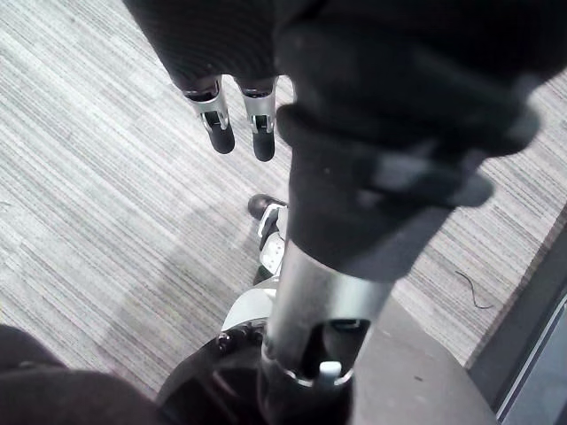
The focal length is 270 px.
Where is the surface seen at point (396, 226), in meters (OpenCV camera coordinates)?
(0.027, 0.001, 0.068)

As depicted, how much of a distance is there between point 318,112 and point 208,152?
0.607 meters

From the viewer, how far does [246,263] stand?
0.603 m

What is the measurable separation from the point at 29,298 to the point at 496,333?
1.027m

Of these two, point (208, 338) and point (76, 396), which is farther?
point (208, 338)

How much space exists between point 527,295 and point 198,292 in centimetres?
73.2

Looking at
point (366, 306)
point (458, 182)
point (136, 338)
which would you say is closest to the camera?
point (458, 182)

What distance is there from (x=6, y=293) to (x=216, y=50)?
788mm

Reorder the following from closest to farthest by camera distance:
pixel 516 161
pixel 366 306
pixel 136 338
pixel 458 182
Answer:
pixel 458 182 → pixel 366 306 → pixel 136 338 → pixel 516 161

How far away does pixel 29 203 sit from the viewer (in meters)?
0.588

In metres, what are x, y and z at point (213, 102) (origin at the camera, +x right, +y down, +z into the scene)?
(-0.041, -0.062, 0.141)

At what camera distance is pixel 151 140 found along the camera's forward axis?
61.8 centimetres

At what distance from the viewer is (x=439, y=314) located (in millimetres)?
607

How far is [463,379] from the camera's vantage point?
0.410 ft

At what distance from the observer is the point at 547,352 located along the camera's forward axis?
1.610 ft

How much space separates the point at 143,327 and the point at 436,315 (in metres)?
0.648

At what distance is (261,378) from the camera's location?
0.339ft

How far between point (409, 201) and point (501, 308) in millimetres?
741

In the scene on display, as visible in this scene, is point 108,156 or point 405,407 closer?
point 405,407

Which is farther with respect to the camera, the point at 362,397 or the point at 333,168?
the point at 362,397

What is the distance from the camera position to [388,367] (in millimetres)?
118

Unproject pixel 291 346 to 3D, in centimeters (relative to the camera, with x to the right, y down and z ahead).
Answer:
(0.0, 4.3, 9.2)

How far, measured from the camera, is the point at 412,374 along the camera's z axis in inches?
4.57
